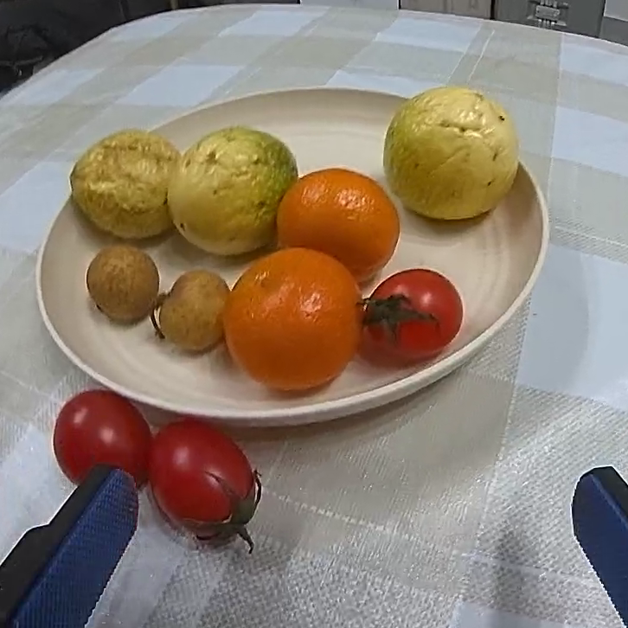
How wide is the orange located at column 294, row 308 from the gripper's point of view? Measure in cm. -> Just about 3.9 cm.
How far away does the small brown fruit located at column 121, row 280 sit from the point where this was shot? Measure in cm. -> The small brown fruit located at column 121, row 280 sits about 17.0 cm away.
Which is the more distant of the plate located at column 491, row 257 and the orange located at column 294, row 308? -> That would be the plate.
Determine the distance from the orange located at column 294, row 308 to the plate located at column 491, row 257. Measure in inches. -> roughly 3.6 in
